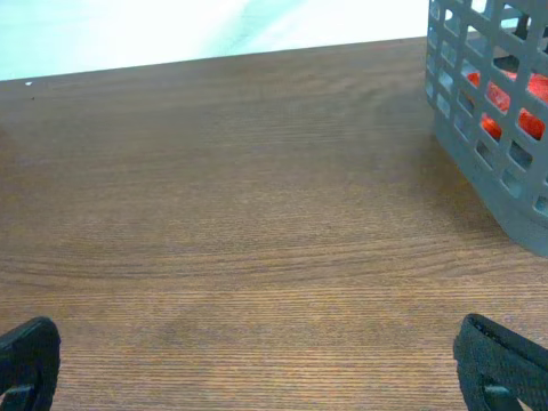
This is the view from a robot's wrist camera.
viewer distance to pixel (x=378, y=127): 0.39 meters
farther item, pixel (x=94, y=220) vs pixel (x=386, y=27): pixel (x=386, y=27)
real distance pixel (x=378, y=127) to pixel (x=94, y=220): 0.30 meters
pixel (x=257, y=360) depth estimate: 0.23 meters
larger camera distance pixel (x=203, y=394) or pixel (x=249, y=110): pixel (x=249, y=110)
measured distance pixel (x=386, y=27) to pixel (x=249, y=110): 0.26 meters
